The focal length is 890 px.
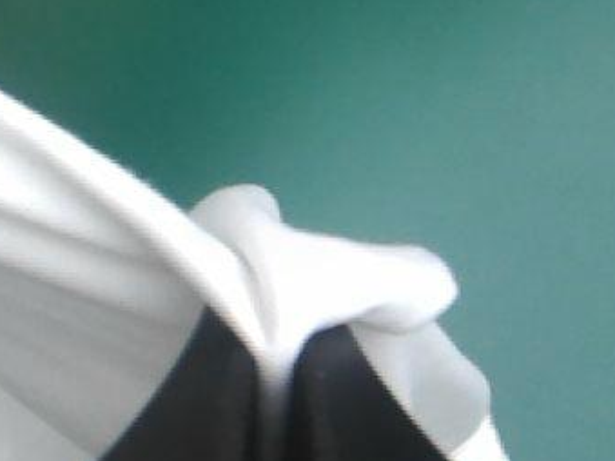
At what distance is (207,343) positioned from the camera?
10.4 cm

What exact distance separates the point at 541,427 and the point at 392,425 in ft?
1.091

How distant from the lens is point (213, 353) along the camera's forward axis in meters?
0.102

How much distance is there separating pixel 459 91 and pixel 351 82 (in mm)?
54

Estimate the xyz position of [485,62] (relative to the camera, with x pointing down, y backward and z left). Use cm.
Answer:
(-8.4, -44.7, -8.9)

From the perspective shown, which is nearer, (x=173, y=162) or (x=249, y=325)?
(x=249, y=325)

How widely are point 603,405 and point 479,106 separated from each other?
146 mm

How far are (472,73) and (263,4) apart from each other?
11.1 cm

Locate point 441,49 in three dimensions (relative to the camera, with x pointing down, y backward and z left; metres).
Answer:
(-0.091, -0.449, -0.068)

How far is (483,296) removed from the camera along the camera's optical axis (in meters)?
0.417

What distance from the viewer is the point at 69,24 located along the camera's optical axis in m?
0.445

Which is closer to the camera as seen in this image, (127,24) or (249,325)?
(249,325)

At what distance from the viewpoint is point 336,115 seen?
438mm

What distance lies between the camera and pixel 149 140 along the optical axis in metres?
0.431

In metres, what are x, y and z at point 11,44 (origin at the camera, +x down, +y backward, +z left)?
(-0.094, -0.441, 0.150)

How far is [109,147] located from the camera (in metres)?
0.429

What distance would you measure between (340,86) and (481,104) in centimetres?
7.0

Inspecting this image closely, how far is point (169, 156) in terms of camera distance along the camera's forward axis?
0.429 meters

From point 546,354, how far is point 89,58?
0.258m

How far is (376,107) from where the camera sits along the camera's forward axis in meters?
0.439

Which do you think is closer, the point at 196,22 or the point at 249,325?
the point at 249,325
